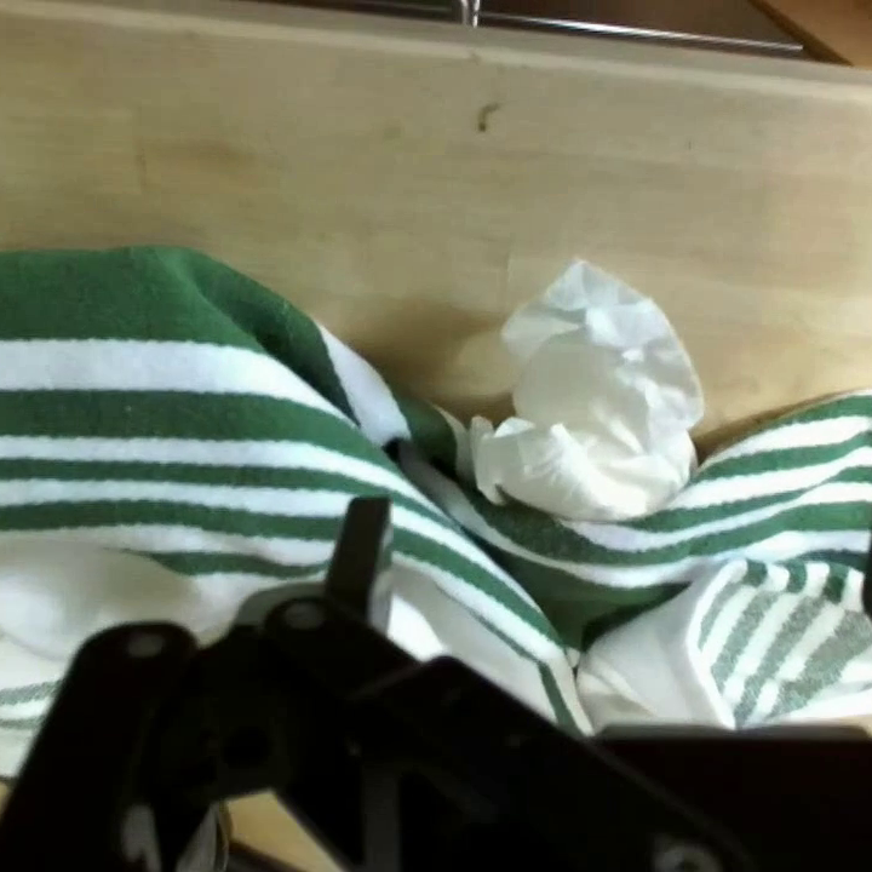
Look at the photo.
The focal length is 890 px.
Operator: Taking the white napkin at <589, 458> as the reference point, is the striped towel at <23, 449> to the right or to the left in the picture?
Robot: left
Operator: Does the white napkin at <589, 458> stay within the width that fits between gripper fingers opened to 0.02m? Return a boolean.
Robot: false
